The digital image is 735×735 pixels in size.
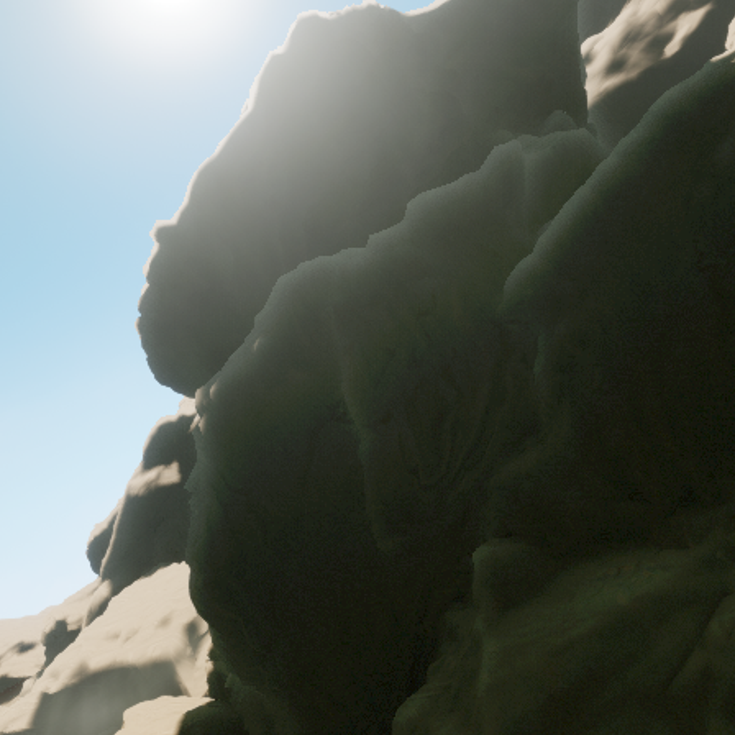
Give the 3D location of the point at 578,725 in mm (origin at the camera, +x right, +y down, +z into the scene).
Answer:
(4213, 7266, 12068)

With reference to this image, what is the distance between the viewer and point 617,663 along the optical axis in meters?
12.7

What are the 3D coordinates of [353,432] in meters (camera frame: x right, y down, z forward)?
(-0.69, 2.52, 21.74)

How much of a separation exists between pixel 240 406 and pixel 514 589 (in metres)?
11.1

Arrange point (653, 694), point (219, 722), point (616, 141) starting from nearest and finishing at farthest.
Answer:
point (653, 694), point (219, 722), point (616, 141)

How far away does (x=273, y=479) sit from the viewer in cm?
2068

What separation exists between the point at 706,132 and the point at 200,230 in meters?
36.1

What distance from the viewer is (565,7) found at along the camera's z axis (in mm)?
42774

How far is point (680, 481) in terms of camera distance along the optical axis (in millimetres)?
15309

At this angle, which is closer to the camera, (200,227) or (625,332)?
(625,332)

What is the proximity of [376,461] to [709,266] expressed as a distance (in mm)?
11632

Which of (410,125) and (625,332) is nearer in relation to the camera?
(625,332)

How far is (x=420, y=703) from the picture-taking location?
587 inches

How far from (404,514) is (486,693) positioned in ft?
22.7

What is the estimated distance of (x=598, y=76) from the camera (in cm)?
7642

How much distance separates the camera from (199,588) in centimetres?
2066

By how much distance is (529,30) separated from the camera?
41963 millimetres

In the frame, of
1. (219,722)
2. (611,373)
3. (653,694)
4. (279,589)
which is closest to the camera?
(653,694)

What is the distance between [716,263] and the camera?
49.9 feet

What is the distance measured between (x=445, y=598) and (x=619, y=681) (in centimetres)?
1136

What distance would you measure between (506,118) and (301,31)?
56.6 feet

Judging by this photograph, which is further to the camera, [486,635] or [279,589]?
[279,589]

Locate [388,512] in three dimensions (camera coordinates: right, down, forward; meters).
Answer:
(0.61, 5.10, 19.60)
